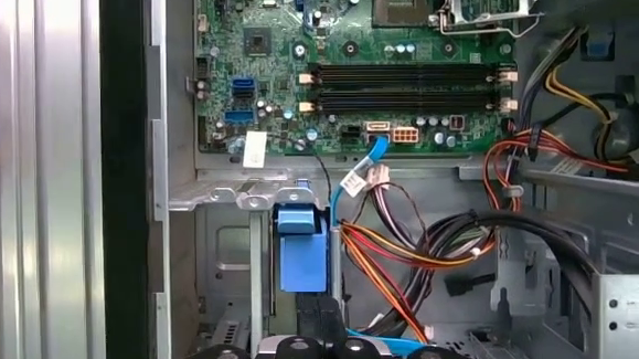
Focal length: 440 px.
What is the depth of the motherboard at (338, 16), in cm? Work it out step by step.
Real size ~ 22.0 cm
Endpoints: (196, 16), (491, 16)
Apparent size = 491 - 196 = 295 px
Depth = focal length * real size / apparent size = 440 * 22.0 / 295 = 32.8 cm
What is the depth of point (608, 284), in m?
0.192
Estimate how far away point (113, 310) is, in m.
0.187
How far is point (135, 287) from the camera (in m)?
0.186
